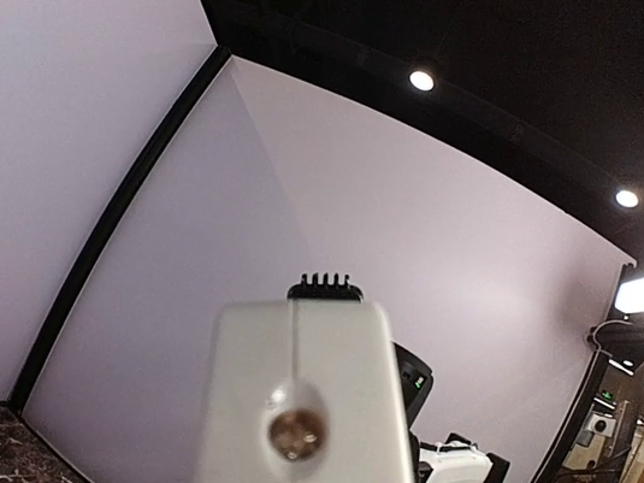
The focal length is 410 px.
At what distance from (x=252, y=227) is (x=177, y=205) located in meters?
0.17

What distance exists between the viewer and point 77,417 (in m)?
0.72

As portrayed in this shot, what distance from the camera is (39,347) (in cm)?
72.9

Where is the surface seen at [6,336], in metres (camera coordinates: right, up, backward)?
(-0.613, -0.194, -0.629)

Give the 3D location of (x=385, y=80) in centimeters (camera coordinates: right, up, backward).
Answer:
(44.1, 108.1, -262.3)

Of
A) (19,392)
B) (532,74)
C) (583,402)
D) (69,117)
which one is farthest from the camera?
(532,74)

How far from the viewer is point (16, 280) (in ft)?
2.00

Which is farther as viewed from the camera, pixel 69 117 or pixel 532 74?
pixel 532 74

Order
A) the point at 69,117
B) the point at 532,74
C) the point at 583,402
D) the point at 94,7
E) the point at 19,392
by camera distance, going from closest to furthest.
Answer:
the point at 94,7 < the point at 69,117 < the point at 583,402 < the point at 19,392 < the point at 532,74

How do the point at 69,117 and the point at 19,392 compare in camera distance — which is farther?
the point at 19,392

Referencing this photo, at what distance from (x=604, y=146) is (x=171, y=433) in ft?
9.45

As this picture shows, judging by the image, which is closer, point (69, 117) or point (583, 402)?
point (69, 117)

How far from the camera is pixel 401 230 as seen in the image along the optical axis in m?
0.77

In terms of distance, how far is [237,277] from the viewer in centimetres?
76.6

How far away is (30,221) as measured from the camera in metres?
0.59

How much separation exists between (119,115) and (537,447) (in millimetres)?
1024

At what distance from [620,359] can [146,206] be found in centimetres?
100.8

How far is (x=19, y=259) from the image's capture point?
0.60 meters

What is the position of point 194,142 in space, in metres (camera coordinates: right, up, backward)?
(-0.270, 0.210, -0.834)

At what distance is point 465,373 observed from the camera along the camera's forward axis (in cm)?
70.4

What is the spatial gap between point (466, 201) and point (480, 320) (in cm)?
22.9

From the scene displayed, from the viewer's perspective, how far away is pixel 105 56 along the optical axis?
0.58 meters

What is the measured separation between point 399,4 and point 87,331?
252.6 centimetres
